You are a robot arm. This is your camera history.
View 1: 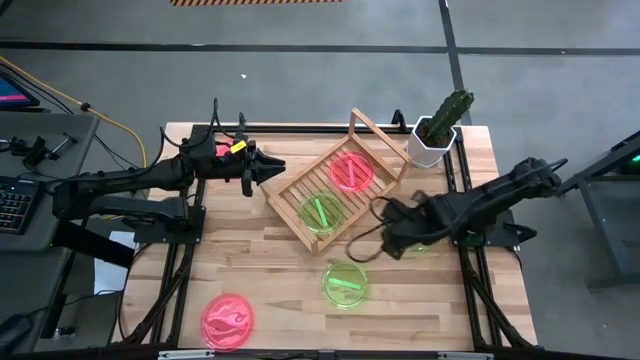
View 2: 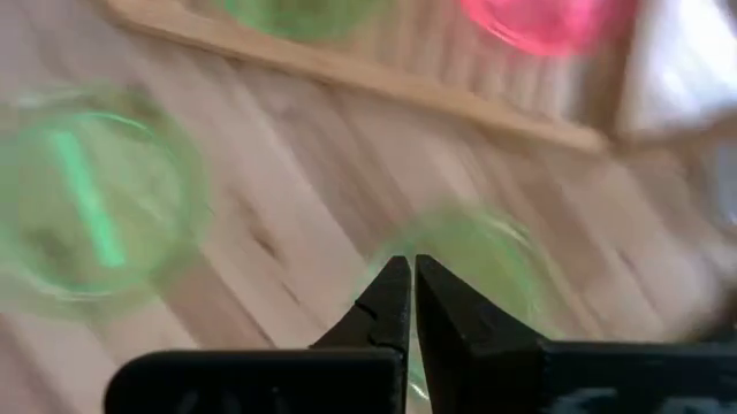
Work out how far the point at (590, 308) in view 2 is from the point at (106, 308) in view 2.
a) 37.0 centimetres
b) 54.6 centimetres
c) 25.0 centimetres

a)

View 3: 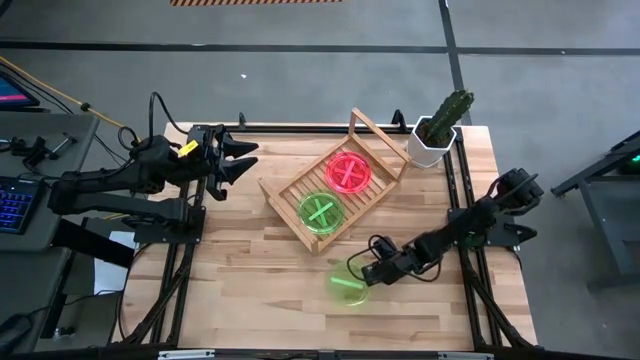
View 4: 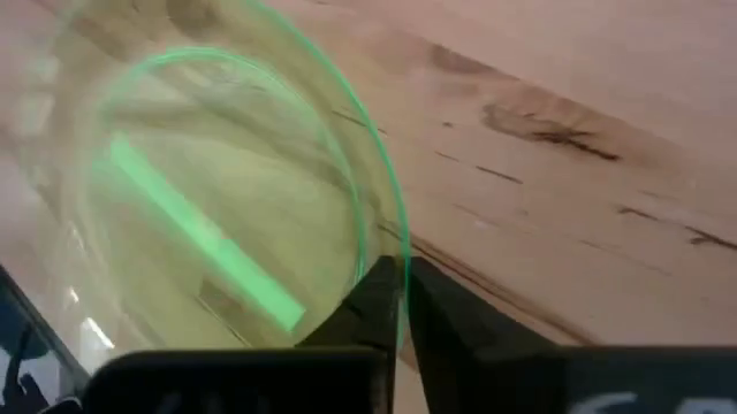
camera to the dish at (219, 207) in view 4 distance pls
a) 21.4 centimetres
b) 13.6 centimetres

b)

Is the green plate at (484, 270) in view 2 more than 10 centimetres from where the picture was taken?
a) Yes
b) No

a)

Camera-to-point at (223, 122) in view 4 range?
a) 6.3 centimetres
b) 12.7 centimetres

b)

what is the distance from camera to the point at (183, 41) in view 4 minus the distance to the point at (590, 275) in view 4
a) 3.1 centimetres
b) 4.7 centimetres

b)

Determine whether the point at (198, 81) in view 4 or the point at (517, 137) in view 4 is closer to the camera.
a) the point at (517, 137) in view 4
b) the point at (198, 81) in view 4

a)

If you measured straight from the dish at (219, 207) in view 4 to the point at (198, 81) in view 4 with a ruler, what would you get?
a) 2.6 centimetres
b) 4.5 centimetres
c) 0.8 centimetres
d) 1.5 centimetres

b)

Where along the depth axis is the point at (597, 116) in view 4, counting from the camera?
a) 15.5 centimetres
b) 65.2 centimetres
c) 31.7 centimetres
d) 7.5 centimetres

d)

